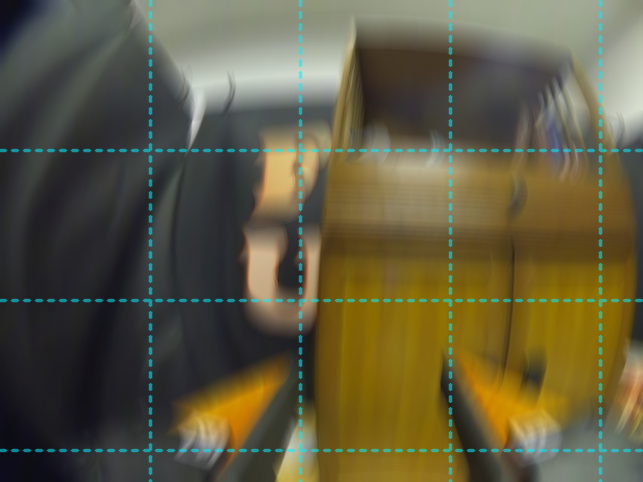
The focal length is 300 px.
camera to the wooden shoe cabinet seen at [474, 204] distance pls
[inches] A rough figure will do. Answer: approximately 15 inches
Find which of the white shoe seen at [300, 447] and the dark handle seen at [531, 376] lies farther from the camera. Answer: the white shoe
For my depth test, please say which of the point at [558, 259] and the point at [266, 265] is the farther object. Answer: the point at [266, 265]
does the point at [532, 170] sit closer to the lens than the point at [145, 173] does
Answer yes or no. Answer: yes
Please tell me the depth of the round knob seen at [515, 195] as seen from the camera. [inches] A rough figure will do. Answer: approximately 14 inches
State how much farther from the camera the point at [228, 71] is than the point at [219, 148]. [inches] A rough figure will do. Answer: approximately 9 inches
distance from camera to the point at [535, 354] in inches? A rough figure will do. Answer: approximately 13 inches
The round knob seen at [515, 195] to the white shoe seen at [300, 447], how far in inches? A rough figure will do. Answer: approximately 30 inches
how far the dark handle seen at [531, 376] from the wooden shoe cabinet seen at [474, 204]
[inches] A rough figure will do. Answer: approximately 12 inches
